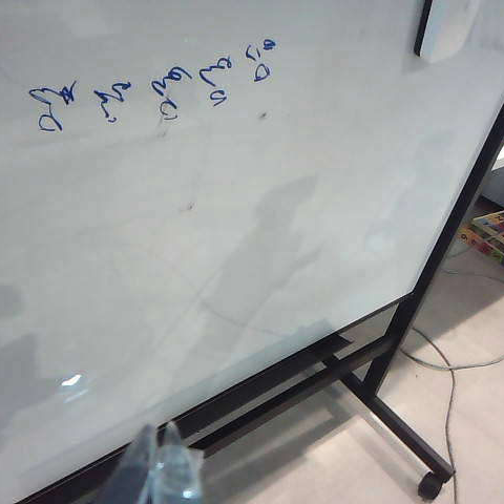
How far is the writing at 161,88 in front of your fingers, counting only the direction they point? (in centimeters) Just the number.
35.7
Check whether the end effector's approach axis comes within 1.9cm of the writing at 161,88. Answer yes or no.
no
